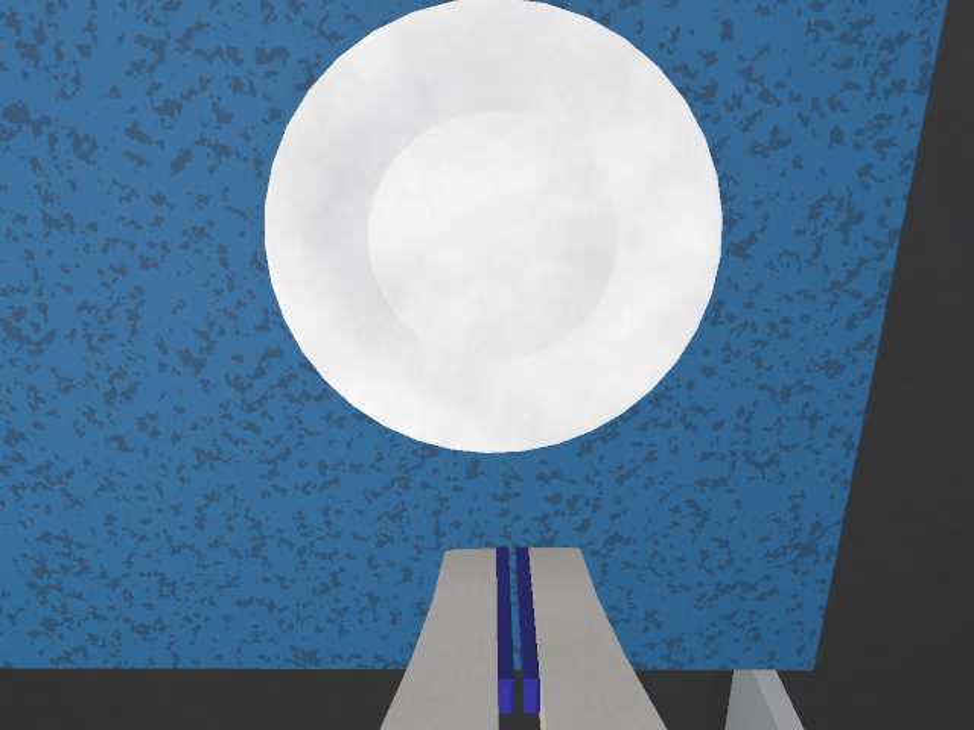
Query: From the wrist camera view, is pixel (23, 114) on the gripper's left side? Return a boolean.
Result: true
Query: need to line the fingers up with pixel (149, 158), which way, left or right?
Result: left
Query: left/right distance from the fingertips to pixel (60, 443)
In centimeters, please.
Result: 24.4 cm to the left
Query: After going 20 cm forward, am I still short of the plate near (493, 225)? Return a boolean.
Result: true
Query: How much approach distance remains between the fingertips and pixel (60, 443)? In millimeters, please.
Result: 293 mm
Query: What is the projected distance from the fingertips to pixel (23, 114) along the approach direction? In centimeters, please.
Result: 28.6 cm
